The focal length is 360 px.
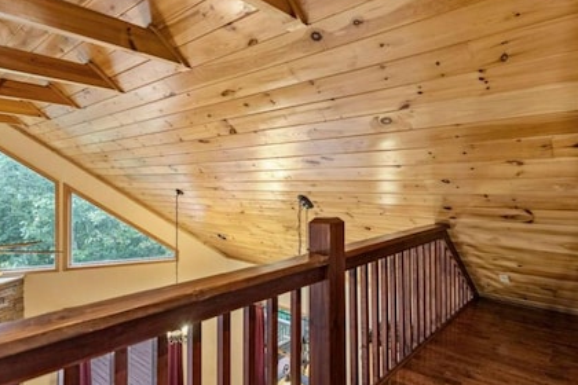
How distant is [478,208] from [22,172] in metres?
5.57

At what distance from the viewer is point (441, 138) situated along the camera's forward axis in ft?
6.31

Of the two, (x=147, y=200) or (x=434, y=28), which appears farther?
(x=147, y=200)

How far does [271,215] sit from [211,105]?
1959mm

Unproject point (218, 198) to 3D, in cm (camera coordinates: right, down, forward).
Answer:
(-81, 7, 436)

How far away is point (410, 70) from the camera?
63.3 inches

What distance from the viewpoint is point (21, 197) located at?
17.0ft

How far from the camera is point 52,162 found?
5.33 metres

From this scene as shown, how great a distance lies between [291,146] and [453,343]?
6.30 ft

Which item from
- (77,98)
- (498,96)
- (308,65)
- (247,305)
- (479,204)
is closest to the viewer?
(247,305)

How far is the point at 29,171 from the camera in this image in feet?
17.1

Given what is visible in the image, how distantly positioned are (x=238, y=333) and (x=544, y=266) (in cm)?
494

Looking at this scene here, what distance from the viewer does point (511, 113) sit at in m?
1.59

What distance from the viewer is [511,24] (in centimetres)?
125

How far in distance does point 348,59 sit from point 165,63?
45.2 inches

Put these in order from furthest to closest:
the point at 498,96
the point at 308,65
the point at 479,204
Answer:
1. the point at 479,204
2. the point at 308,65
3. the point at 498,96

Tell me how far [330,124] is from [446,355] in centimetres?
180

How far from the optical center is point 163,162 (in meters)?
3.97

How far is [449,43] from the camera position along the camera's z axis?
1.42 meters

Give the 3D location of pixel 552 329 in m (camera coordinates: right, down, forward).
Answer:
(2.18, 1.13, 2.81)

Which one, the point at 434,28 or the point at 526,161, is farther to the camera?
the point at 526,161

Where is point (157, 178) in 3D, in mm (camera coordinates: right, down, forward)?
(-1548, -181, 4529)

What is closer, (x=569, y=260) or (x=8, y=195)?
(x=569, y=260)
